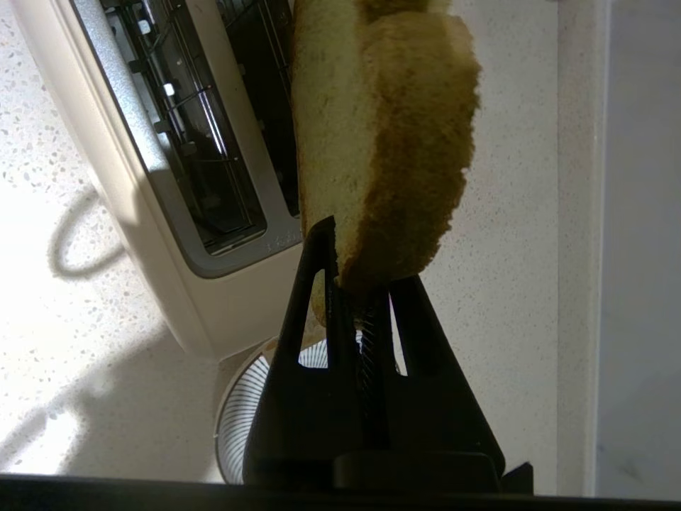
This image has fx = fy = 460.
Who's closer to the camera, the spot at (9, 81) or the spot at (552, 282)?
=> spot at (9, 81)
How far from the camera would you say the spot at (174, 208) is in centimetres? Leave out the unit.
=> 17.4
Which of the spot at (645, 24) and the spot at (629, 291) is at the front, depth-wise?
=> spot at (645, 24)
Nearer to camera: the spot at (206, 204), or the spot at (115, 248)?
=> spot at (206, 204)
